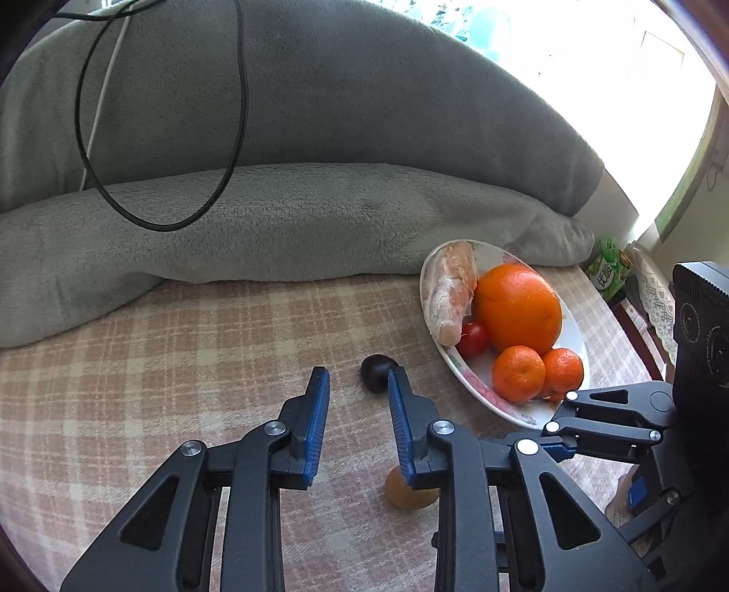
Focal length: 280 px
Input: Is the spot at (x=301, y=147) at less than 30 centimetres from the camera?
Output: yes
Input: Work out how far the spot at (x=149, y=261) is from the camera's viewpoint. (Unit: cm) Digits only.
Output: 12.9
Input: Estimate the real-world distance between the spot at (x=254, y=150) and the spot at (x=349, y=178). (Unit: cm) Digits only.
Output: 6.9
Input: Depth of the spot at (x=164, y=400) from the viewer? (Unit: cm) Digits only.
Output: 12.0
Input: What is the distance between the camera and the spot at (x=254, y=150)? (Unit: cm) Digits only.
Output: 15.9
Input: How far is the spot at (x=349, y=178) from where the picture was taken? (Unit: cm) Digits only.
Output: 17.9
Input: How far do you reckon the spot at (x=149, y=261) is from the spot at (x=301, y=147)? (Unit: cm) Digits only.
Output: 12.5
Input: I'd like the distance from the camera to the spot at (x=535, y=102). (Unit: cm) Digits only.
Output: 18.3
